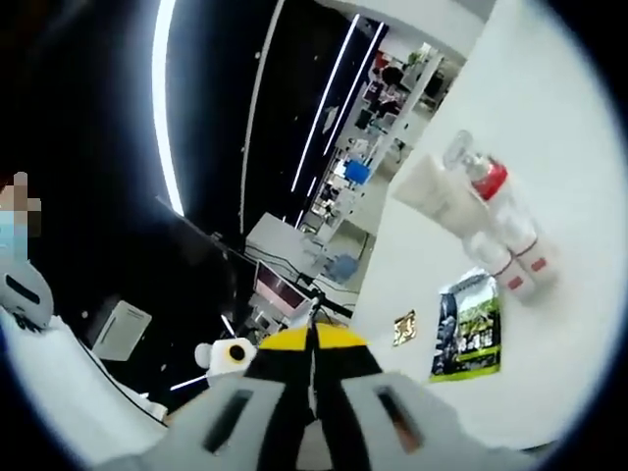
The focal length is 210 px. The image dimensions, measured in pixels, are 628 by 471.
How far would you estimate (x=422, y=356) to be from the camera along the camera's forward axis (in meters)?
0.240

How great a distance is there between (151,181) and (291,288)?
210.7 cm

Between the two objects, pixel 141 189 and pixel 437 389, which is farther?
pixel 141 189

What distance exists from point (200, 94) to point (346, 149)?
461.0cm

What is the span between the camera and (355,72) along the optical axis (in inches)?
165.77

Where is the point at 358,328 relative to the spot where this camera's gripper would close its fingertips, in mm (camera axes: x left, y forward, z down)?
(-124, 414, 216)

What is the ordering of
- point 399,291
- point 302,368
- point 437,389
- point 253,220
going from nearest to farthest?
point 302,368
point 437,389
point 399,291
point 253,220

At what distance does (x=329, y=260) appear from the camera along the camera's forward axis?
4.096 meters

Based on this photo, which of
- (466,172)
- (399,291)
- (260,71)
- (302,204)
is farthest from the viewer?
(302,204)

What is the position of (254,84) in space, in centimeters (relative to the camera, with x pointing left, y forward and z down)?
(80.0, 224.6, -209.4)

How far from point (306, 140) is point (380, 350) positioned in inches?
206.15

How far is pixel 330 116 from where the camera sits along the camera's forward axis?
5207 mm

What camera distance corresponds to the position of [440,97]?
196.6 centimetres

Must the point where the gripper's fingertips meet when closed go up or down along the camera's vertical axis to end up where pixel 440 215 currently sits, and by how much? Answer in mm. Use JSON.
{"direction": "up", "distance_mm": 73}

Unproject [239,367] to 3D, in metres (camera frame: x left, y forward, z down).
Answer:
(0.088, 0.203, 0.163)

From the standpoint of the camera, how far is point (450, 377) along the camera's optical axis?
0.533ft

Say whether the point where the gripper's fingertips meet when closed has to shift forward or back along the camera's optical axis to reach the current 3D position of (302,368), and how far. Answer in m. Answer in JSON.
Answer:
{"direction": "back", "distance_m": 0.062}

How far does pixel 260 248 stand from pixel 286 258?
66.1 cm

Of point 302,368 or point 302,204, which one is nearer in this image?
point 302,368

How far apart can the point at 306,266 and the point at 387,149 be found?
10.095 feet

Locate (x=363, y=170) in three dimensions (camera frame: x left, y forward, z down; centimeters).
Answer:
(-75.6, 285.2, -93.9)

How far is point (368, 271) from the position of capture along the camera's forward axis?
75.3cm

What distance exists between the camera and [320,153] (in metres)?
5.803

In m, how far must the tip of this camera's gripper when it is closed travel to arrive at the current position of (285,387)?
0.076

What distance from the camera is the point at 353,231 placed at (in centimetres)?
406.1

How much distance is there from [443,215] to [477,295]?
144 mm

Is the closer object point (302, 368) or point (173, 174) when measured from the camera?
point (302, 368)
